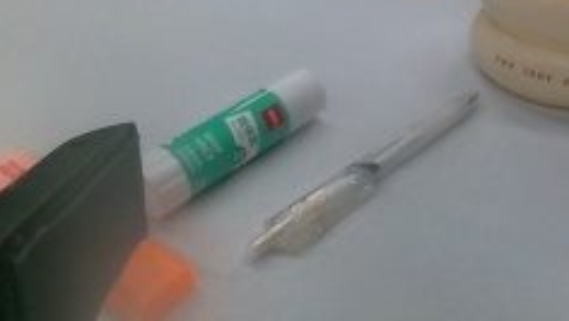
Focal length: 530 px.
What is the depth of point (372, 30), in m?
0.35
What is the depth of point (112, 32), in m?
0.34
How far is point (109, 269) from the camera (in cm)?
8.0
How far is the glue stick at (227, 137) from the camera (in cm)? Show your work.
True size ≈ 2.4 cm
Edge pixels: (215, 116), (243, 164)
Size in pixels = √((243 − 215)² + (164 − 116)²) = 56 px
Distance = focal length × true size / size in pixels = 530 × 2.4 / 56 = 22.7 cm
